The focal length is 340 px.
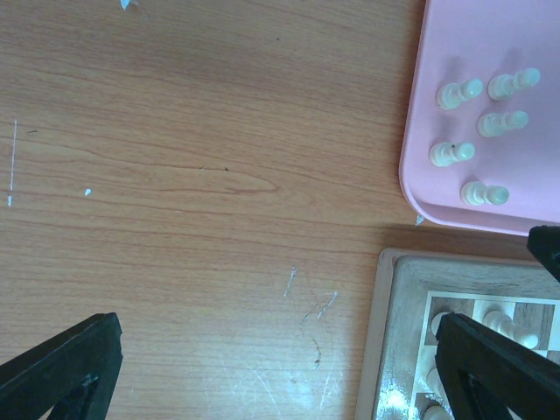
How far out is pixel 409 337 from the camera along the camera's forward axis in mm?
205

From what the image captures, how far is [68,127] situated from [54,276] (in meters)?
0.08

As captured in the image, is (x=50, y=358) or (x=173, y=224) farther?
(x=173, y=224)

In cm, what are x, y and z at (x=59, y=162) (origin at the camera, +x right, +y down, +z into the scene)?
(-12.0, -2.7, 18.7)

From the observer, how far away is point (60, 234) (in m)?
0.19

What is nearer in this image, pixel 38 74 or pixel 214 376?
pixel 38 74

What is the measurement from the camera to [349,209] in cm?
21.8

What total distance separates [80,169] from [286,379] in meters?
0.18

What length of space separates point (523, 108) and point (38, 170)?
30.4 centimetres

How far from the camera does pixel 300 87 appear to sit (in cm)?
20.6

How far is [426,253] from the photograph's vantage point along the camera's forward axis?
218 mm

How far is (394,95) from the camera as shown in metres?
0.22

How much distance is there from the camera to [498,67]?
8.79 inches

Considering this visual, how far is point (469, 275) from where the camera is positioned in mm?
208

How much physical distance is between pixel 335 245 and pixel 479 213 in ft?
0.33

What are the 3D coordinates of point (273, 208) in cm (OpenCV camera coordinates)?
(-0.2, -0.2, 20.9)

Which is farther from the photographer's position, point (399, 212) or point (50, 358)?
point (399, 212)

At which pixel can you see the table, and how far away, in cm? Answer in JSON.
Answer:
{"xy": [175, 175], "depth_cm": 19.8}
